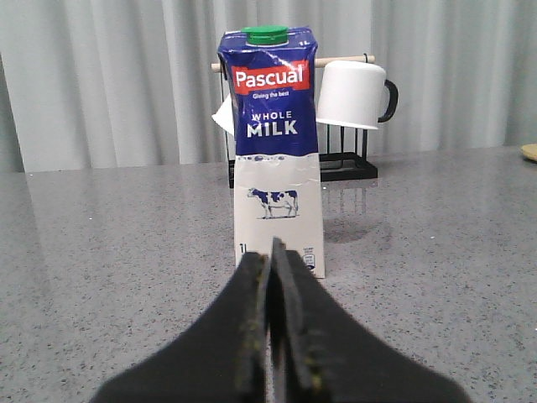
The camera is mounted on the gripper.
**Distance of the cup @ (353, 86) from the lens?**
about 56.0 cm

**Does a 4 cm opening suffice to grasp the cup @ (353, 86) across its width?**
no

